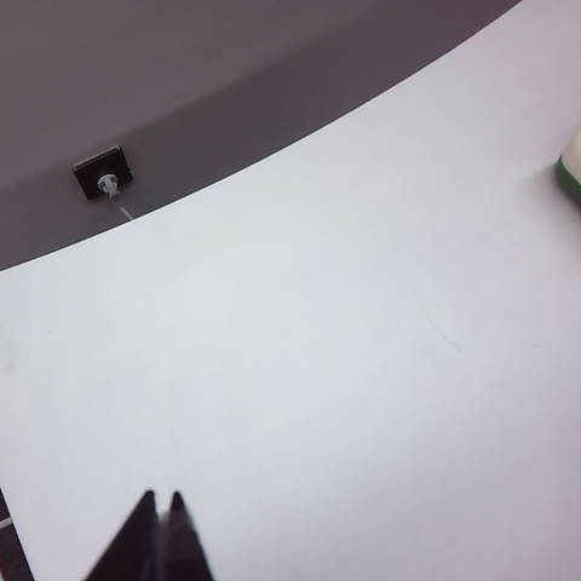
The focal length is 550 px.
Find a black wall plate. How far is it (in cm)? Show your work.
Pixel: (110, 162)
Edge pixels: (80, 185), (126, 164)
Span in the image = sqrt((126 - 80)**2 + (185 - 164)**2) = 51 px
Physical span ~ 8.4 cm
Depth = focal length * physical span / span in the image = 550 * 8.4 / 51 = 90.6 cm
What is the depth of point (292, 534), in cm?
36.6
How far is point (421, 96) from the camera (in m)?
0.521
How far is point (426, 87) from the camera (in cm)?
52.5
